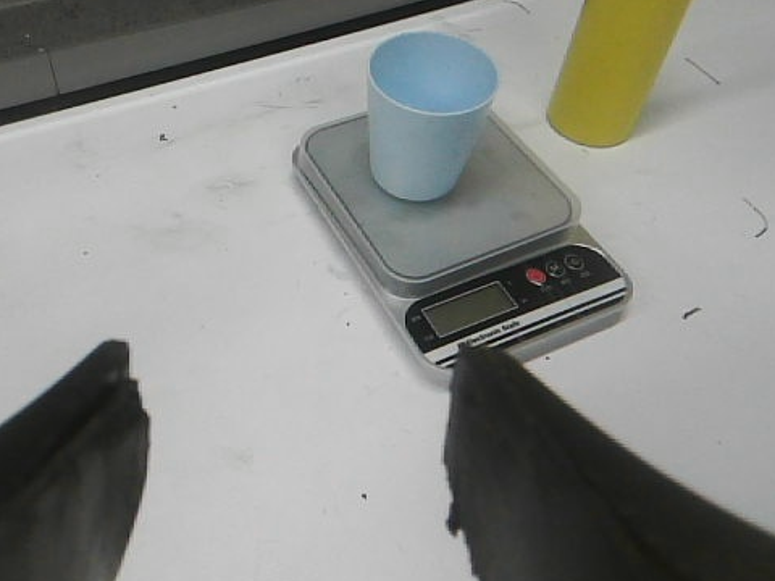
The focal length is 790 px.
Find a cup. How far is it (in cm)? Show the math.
Position in the image: (431, 79)
Edge pixels: (433, 33), (433, 199)
Apparent size = 199 − 33 = 166 px
Real size ≈ 9.9 cm
Depth = focal length × real size ÷ apparent size = 790 × 9.9 ÷ 166 = 47.1 cm
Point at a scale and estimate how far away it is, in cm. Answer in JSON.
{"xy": [493, 262], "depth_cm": 47.4}
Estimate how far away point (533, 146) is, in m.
0.589
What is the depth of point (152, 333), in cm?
46.7
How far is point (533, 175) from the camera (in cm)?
51.5
